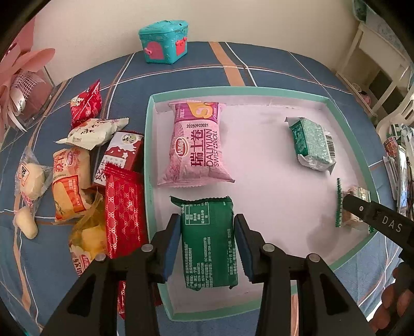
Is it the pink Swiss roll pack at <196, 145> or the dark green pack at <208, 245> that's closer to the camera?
the dark green pack
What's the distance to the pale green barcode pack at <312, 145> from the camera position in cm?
14.8 cm
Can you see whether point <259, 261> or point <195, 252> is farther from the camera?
point <195, 252>
